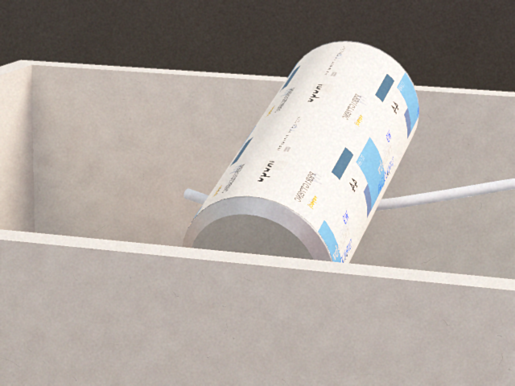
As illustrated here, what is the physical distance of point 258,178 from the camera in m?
0.62

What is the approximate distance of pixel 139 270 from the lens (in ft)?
1.69

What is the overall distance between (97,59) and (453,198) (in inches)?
24.67

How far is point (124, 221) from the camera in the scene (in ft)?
2.75

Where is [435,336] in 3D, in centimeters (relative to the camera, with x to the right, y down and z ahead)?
(4.7, 3.8, 49.1)

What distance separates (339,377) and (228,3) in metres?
0.85

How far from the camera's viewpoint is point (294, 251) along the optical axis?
0.61 metres

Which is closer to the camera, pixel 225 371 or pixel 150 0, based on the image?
pixel 225 371

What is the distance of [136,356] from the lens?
0.52 meters

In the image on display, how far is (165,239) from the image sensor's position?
83.3 cm

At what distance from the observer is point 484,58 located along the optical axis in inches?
55.04

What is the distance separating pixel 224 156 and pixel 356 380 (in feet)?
1.06

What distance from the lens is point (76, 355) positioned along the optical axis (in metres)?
0.53

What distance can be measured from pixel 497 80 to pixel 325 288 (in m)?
0.93

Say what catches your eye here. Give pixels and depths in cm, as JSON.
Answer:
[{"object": "can", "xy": [315, 159], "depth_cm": 63.4}]

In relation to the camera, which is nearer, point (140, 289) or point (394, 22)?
point (140, 289)

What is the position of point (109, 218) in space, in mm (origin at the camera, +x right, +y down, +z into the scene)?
(-66, 11, 839)

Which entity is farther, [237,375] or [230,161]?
[230,161]
